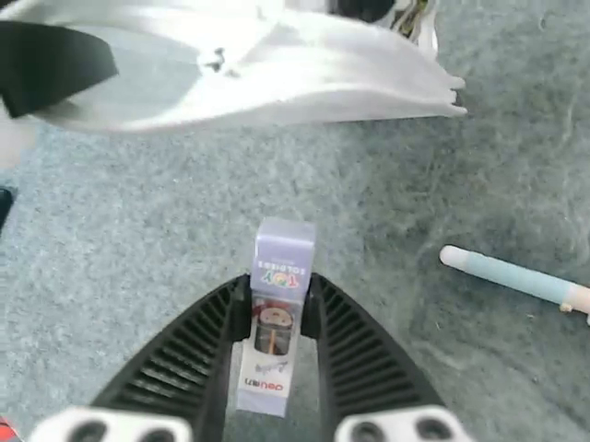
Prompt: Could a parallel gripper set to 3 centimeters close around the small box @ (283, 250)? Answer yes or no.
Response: yes

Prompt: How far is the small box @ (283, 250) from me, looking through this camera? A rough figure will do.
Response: roughly 12 centimeters

